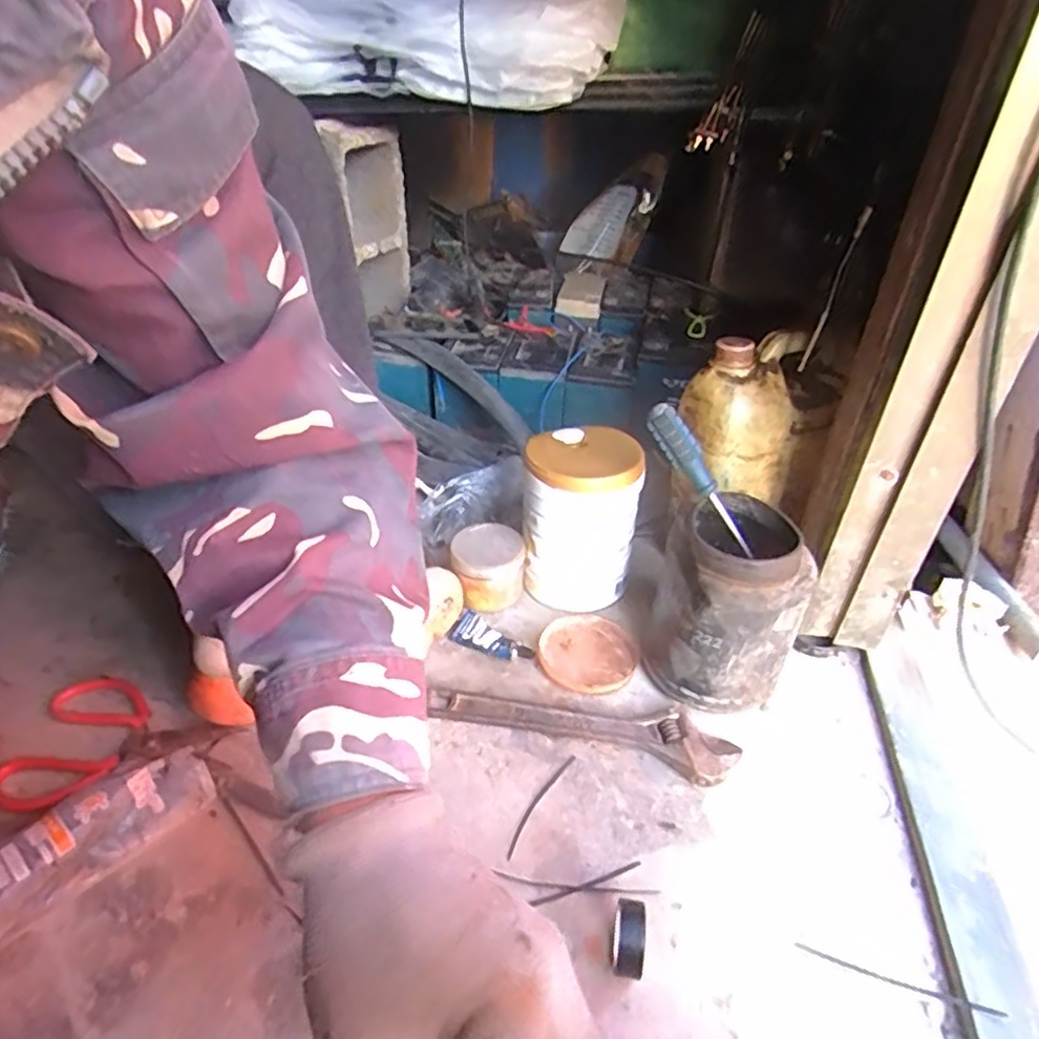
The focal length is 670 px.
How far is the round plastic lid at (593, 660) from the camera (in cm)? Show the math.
Edge pixels: (535, 655), (638, 655)
True span ≈ 10.8 cm
Span in pixels = 638 − 535 = 103 px
Distance from the camera = focal length × true span ÷ span in pixels = 670 × 10.8 ÷ 103 = 70.3 cm
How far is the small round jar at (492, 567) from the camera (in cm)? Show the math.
Edge pixels: (488, 522), (488, 613)
True span ≈ 10.4 cm
Span in pixels = 613 − 522 = 91 px
Distance from the camera = focal length × true span ÷ span in pixels = 670 × 10.4 ÷ 91 = 76.6 cm
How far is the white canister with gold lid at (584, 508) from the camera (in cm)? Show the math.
Edge pixels: (585, 426), (580, 613)
True span ≈ 21.0 cm
Span in pixels = √((585 − 580)² + (613 − 426)²) = 187 px
Distance from the camera = focal length × true span ÷ span in pixels = 670 × 21.0 ÷ 187 = 75.2 cm
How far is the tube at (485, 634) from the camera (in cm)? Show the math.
Edge pixels: (461, 612), (533, 659)
True span ≈ 9.0 cm
Span in pixels = √((533 − 461)² + (659 − 612)²) = 86 px
Distance from the camera = focal length × true span ÷ span in pixels = 670 × 9.0 ÷ 86 = 70.1 cm
